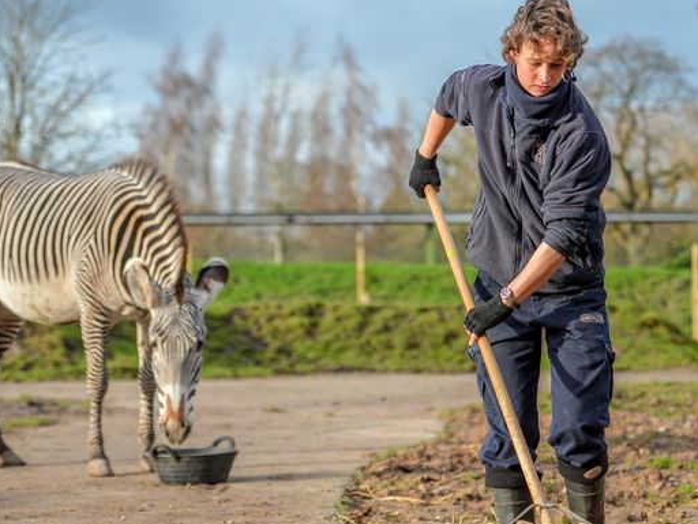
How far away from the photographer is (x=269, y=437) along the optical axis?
10.5 metres

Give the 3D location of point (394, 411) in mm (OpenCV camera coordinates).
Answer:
(503, 1645, 12923)

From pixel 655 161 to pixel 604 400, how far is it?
38.1 meters

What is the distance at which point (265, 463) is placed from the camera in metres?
8.78

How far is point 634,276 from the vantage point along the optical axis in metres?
29.5

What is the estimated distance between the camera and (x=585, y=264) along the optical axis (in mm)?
4650

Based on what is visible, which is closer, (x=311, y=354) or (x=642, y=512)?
(x=642, y=512)

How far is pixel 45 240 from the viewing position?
8.83 metres

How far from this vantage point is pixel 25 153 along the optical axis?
23653mm

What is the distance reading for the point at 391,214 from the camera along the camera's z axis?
33.9 metres

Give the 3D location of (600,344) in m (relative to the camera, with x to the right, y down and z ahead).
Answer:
(1.00, 0.33, 4.65)

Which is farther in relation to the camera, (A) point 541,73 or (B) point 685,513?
(B) point 685,513

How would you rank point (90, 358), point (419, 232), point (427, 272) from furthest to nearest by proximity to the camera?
point (419, 232)
point (427, 272)
point (90, 358)

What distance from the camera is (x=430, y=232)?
33884 mm

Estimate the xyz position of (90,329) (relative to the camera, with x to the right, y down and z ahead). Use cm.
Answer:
(-184, 48, 831)

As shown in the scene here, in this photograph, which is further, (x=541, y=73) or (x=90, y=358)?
(x=90, y=358)

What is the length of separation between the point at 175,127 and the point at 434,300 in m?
27.9

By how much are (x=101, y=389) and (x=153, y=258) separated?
3.53ft

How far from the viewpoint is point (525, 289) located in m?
4.53

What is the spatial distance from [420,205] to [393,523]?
37.0 m

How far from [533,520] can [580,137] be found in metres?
1.65

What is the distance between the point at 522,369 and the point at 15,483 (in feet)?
13.9

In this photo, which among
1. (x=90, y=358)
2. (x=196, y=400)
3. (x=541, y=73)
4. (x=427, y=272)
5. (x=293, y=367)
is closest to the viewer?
(x=541, y=73)
